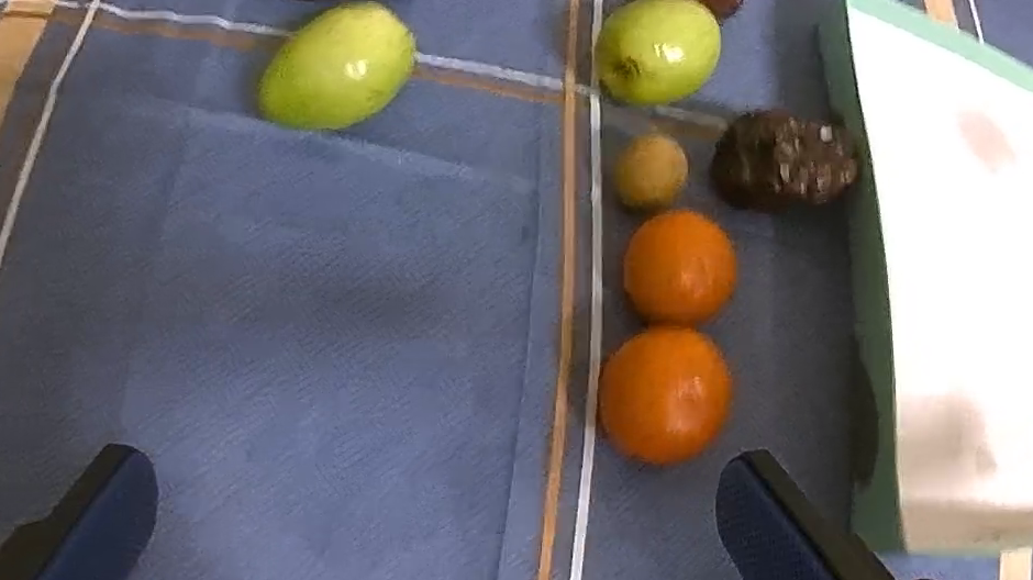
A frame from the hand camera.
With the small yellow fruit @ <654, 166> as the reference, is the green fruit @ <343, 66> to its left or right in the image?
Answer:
left
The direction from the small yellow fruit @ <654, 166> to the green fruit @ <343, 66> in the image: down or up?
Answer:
up
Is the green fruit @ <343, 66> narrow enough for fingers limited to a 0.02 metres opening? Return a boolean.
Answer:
false
